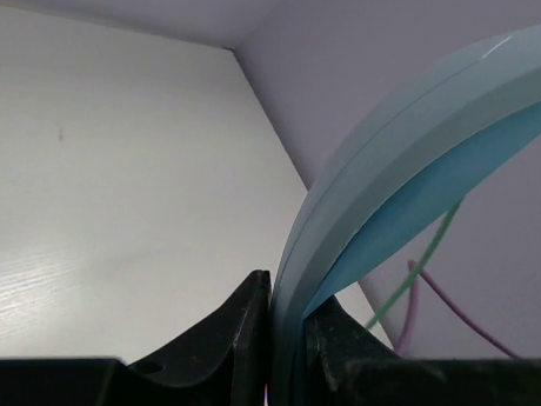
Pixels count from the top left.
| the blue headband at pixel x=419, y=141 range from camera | 90 millimetres. |
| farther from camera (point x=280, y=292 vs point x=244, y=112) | Point x=244, y=112. |
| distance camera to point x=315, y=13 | 866 millimetres. |
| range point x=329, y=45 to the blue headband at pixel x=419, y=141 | 822 millimetres. |
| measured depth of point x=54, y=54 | 626 millimetres. |
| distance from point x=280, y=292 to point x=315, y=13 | 848 millimetres. |
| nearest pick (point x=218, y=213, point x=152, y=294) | Point x=152, y=294. |
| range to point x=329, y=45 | 859 millimetres. |
